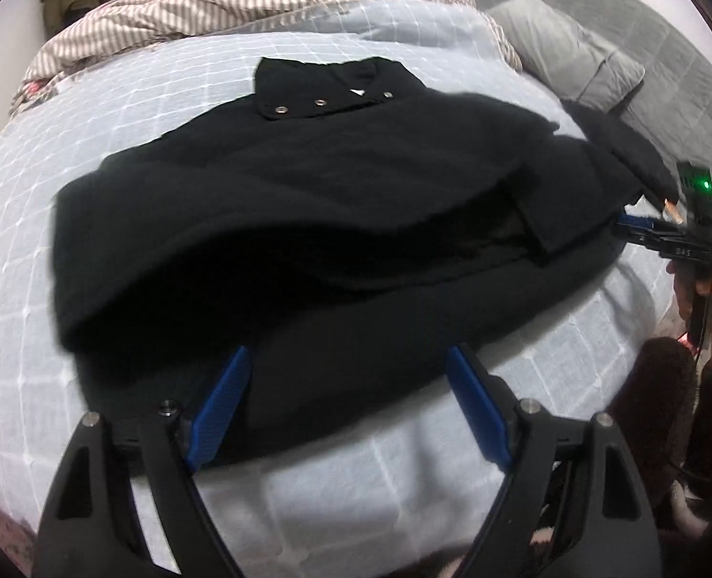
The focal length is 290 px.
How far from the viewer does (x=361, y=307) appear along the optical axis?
15.7 centimetres

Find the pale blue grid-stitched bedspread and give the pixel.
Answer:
(96, 114)

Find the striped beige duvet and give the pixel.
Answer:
(225, 4)

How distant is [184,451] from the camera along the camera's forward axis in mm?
59

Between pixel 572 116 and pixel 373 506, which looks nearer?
pixel 373 506

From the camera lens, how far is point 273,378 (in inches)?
5.32

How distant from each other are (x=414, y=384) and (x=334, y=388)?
4.4 centimetres

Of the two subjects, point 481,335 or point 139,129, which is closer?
point 481,335

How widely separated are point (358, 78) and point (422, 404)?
1.388 feet

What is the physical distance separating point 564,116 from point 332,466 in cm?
89.9

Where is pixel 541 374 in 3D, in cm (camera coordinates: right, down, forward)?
(13.7, 6.3, 17.9)

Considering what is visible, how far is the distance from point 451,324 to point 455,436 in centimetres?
6.9

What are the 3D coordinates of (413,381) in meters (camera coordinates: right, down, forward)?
(0.031, 0.049, 0.150)

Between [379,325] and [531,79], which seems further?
[531,79]

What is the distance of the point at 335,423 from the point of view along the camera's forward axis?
144 mm

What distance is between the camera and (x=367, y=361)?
14.5cm

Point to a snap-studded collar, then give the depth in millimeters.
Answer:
(299,90), 292 millimeters

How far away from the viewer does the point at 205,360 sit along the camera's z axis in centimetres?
13.5

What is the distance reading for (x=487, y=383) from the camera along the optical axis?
86 mm

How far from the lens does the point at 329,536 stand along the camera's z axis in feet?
0.384
